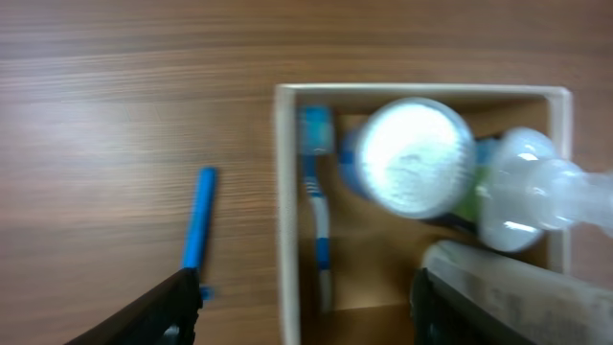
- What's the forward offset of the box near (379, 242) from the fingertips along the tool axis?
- 161 millimeters.
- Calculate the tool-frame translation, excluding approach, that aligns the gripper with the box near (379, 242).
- Right by 68 millimeters; down by 114 millimeters.
